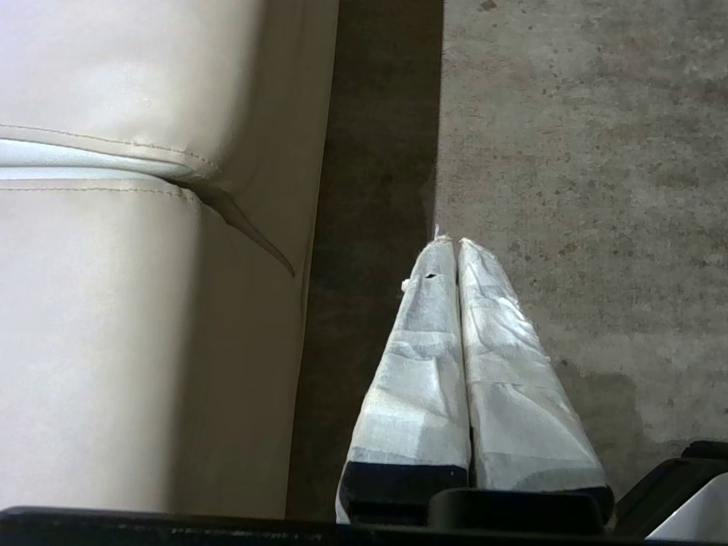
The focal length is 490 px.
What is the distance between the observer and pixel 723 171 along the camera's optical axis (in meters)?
0.655

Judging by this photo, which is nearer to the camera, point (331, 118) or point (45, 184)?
point (45, 184)

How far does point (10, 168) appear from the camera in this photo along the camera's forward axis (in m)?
0.277

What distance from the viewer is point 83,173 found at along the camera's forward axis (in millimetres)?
268

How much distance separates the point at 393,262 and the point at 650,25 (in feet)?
1.774

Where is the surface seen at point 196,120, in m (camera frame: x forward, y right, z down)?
(0.274, -0.089, -0.081)

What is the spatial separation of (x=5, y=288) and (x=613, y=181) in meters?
0.685

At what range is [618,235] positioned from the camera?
65.2 cm

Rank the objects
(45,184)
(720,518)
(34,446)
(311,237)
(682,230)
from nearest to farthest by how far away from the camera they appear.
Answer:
(34,446), (45,184), (720,518), (311,237), (682,230)

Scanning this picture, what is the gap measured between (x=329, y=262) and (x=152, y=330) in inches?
17.74

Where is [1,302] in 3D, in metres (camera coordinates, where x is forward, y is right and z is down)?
(0.245, -0.169, 0.014)

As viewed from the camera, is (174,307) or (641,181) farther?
(641,181)

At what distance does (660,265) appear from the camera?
2.085 feet

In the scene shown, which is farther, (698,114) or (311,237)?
(698,114)

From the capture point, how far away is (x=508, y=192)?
685mm

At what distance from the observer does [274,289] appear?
406mm

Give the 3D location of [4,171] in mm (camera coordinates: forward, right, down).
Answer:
(276, -187, -53)

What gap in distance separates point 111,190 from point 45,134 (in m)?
0.050

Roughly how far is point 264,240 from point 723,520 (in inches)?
15.94

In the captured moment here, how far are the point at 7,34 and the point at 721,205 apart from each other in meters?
0.778

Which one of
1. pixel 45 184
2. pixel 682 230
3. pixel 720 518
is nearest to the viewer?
pixel 45 184

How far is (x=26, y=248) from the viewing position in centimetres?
25.3

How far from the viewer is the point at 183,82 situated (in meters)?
0.277
